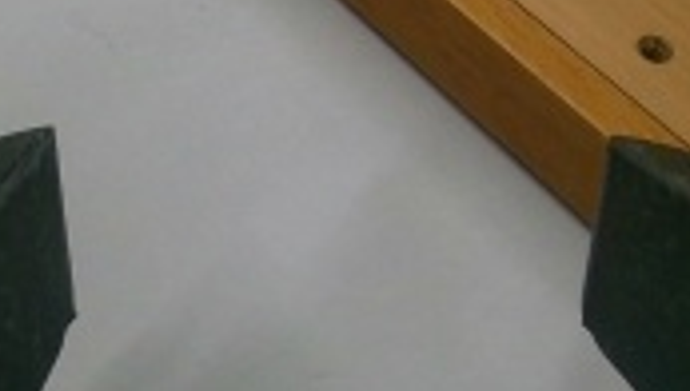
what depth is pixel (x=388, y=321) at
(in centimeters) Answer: about 13.8 centimeters
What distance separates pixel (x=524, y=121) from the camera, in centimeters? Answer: about 15.1 centimeters
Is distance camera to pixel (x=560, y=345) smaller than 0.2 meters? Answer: yes
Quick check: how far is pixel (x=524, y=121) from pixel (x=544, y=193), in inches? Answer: about 0.5 inches
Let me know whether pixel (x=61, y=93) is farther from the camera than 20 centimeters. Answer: no
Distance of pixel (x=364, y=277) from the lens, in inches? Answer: about 5.6 inches
